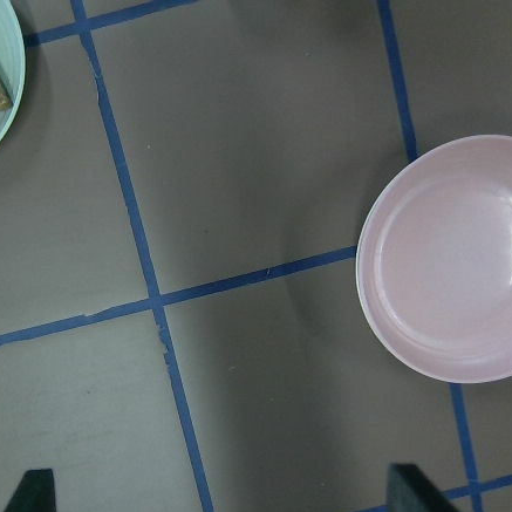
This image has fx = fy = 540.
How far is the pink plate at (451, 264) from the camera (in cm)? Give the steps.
Physical span ≈ 20.7 cm
Edge pixels: (451, 142), (451, 381)
Span in pixels = 381 - 142 = 239 px
Depth = focal length · physical span / span in pixels = 540 · 20.7 / 239 = 46.8 cm
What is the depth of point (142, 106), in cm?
46.4
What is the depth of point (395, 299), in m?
0.482
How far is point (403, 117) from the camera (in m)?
0.471
